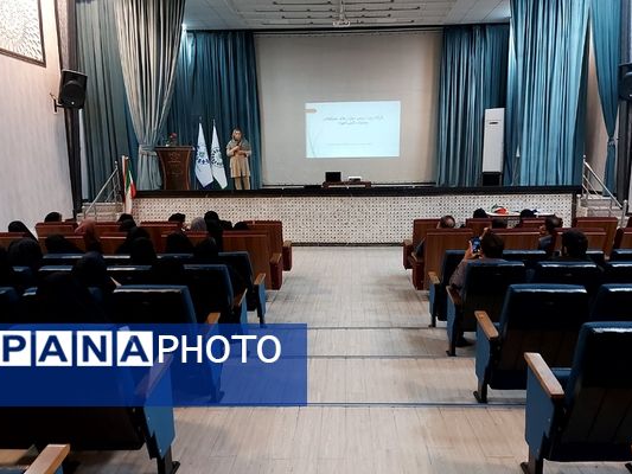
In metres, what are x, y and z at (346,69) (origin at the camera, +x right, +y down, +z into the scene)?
(0.74, -4.03, 11.49)

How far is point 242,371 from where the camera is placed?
3.38 meters

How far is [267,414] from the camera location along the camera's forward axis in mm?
2799

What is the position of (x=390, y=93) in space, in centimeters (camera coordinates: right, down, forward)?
(180, -347, 1149)

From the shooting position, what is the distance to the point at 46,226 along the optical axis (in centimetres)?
570

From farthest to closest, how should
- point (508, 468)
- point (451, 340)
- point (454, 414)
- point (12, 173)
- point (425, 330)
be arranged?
point (12, 173) → point (425, 330) → point (451, 340) → point (454, 414) → point (508, 468)

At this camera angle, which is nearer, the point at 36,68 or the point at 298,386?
the point at 298,386

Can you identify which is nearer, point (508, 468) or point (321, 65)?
point (508, 468)

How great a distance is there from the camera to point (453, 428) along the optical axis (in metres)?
2.60

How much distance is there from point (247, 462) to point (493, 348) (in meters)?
1.43

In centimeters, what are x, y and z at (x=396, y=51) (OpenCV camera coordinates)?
(192, -442, 1134)

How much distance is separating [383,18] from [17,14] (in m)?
6.85

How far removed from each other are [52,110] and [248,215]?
3871mm

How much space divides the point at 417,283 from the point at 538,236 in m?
1.32

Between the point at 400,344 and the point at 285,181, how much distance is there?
8701 mm

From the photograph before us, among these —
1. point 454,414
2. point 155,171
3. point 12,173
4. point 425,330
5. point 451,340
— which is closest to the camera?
point 454,414

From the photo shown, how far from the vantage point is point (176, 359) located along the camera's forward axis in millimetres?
2841

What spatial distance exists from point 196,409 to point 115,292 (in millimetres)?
908

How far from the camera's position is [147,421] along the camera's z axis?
6.51 feet

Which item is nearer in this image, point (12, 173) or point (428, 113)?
point (12, 173)

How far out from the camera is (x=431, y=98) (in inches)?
454

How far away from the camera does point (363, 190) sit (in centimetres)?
781

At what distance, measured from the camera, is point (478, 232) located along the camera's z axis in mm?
5267
